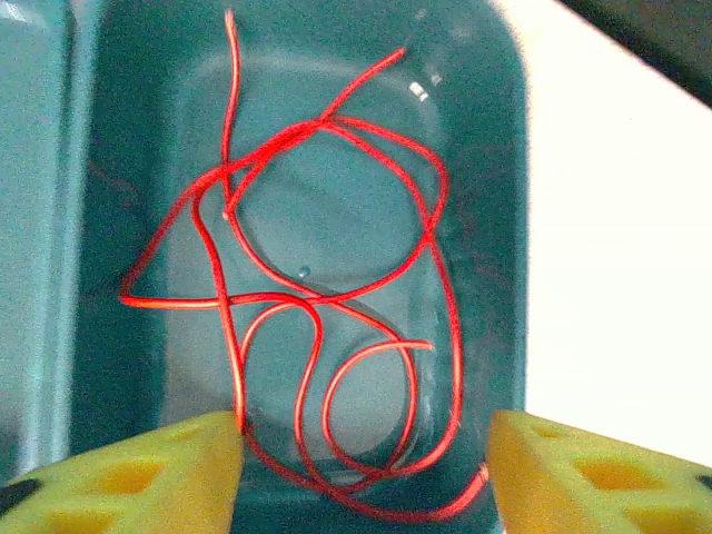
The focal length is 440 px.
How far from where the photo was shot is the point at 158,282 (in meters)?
0.197

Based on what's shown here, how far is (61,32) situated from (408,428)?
0.695ft

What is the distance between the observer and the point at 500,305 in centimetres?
17.8

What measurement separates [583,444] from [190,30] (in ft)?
0.682

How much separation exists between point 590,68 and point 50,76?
0.890ft

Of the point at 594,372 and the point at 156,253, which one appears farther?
the point at 594,372

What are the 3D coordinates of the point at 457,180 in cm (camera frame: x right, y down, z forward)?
(4.9, -4.5, 21.4)

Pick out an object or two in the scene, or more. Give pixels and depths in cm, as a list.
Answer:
- dark teal plastic bin [494,167]: 18.6 cm

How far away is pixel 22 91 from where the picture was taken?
0.192 meters

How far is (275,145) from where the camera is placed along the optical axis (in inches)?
8.36

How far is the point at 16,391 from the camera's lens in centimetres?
18.6

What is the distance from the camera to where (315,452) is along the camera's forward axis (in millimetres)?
210

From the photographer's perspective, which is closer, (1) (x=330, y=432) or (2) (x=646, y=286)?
(1) (x=330, y=432)

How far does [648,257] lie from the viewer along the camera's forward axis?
25.8cm

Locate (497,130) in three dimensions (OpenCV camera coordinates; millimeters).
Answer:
(59, -60, 184)

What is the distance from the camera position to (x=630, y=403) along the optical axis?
0.250 meters

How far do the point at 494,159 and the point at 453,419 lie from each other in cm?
11.7
